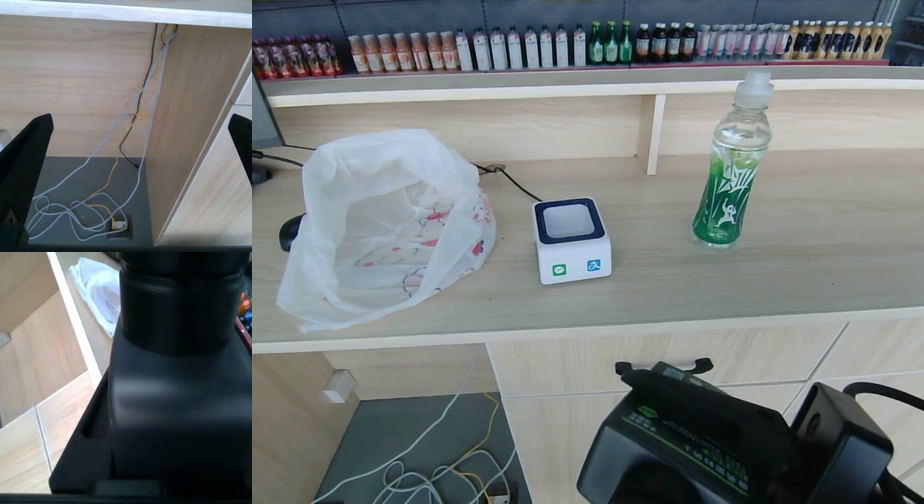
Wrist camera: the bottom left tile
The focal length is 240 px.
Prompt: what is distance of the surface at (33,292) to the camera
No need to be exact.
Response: 120 centimetres

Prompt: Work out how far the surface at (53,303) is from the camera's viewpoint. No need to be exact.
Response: 124 centimetres

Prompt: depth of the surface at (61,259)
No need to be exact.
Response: 43 centimetres

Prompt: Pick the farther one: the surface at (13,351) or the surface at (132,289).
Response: the surface at (13,351)

